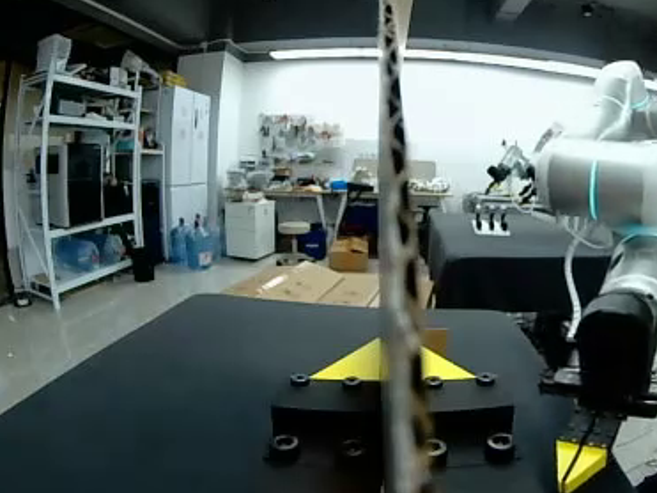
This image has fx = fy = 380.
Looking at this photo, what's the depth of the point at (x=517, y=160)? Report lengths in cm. 193.4cm
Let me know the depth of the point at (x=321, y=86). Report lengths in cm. 481.2cm
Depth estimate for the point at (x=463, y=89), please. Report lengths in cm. 443.4cm
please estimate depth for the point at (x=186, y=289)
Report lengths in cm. 307.0cm
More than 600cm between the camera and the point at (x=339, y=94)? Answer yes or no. no
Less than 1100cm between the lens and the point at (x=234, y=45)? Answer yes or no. yes
